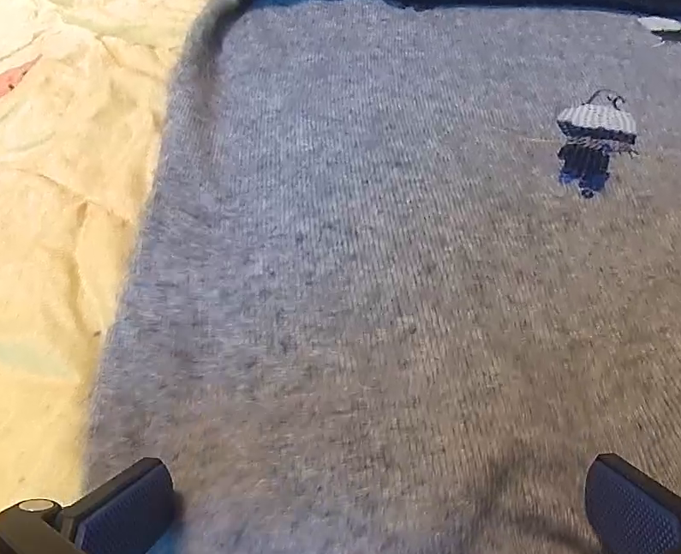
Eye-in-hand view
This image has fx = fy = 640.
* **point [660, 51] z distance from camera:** 309 millimeters
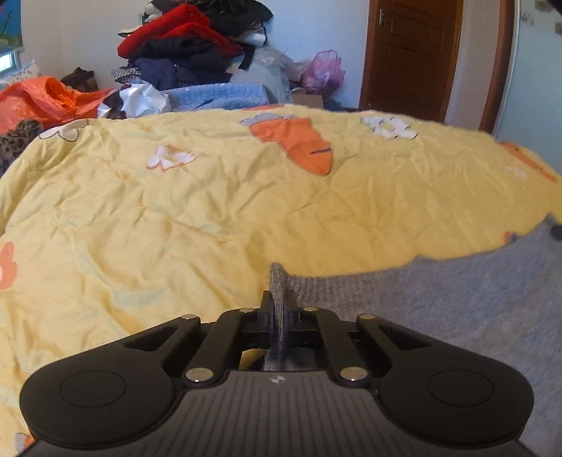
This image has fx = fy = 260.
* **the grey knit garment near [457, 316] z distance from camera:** 141 millimeters
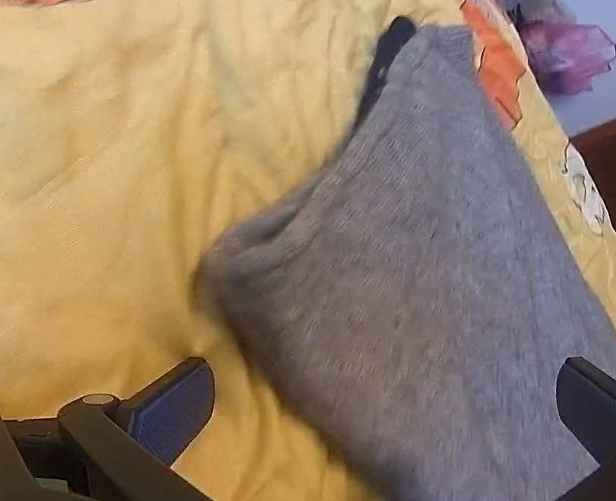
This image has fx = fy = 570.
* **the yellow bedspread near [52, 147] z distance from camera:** 131 millimeters
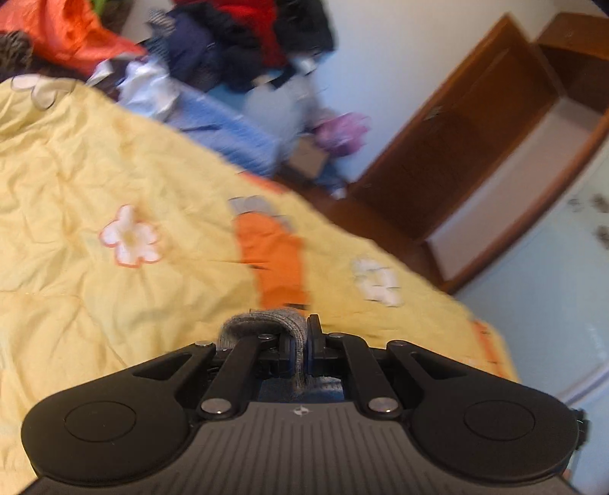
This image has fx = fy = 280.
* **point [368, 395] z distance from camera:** 63 millimeters
